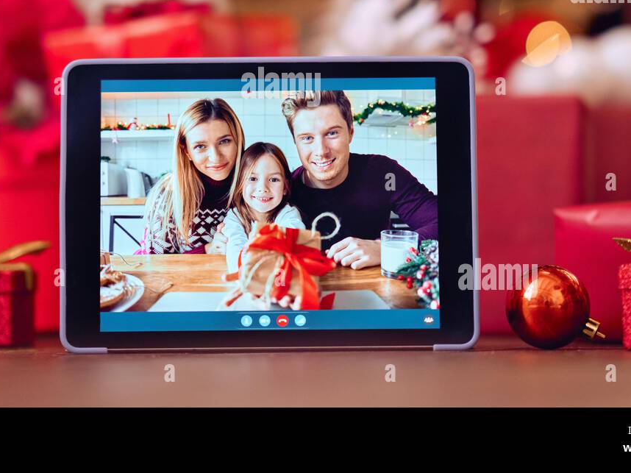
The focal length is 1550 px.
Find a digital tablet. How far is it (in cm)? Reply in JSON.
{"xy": [270, 204], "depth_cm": 90.0}
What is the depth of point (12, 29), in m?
1.138
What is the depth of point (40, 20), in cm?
113.8
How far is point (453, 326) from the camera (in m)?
0.893
